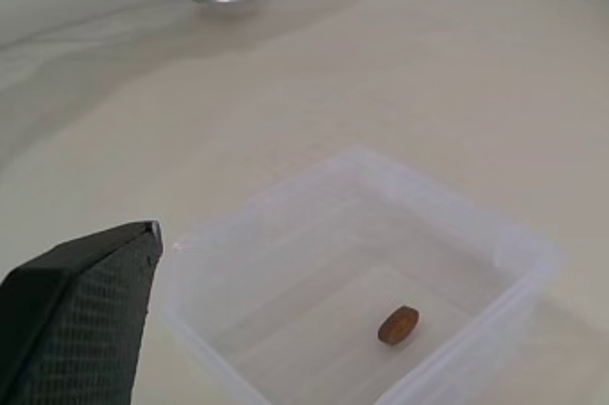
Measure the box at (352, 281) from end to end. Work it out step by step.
True span ≈ 10.8 cm
Opposite edges: (267, 192), (467, 400)
Span in the image = √((467 − 267)² + (400 − 192)²) = 289 px
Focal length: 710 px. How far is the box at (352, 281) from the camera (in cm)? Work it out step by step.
Distance from the camera = focal length × true span / span in the image = 710 × 10.8 / 289 = 26.5 cm
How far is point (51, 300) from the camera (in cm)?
7.1
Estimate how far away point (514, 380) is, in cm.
25.9
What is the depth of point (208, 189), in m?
0.352
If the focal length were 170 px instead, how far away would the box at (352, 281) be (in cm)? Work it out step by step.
Distance from the camera = focal length × true span / span in the image = 170 × 10.8 / 289 = 6.4 cm
